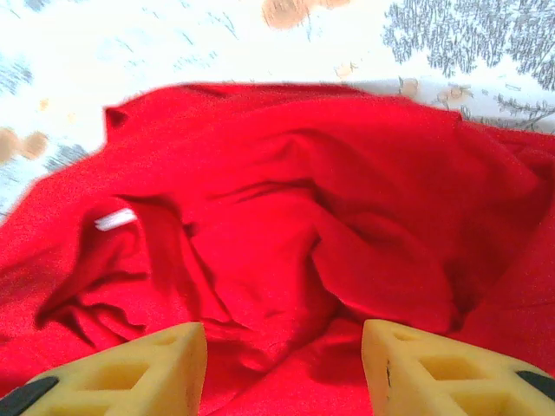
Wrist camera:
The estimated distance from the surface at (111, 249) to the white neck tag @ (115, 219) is 23 mm.
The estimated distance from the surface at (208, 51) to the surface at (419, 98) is 169 mm.
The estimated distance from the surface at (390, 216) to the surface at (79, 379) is 162 mm.
